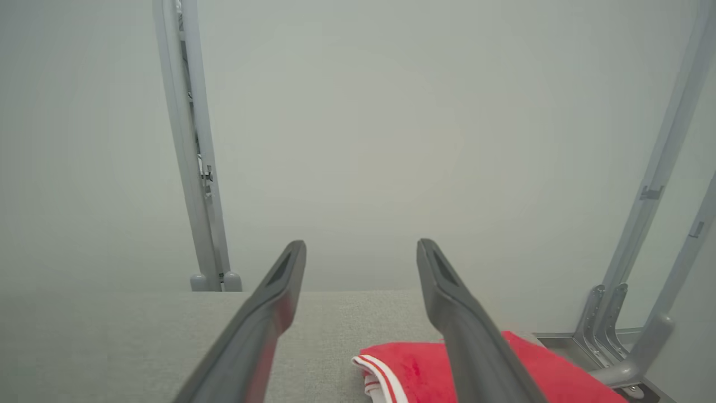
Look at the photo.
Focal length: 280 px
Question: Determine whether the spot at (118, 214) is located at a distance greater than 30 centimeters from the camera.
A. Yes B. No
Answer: A.

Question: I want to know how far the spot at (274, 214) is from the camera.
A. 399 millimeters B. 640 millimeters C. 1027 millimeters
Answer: B.

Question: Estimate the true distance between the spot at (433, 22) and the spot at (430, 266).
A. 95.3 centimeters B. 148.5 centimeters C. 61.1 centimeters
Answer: C.

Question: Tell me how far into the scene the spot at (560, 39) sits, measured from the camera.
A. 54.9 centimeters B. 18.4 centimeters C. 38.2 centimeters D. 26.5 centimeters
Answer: A.

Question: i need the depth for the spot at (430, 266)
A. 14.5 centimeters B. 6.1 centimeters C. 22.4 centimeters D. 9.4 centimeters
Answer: D.

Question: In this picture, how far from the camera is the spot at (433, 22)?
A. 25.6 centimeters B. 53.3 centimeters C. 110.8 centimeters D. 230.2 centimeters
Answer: B.

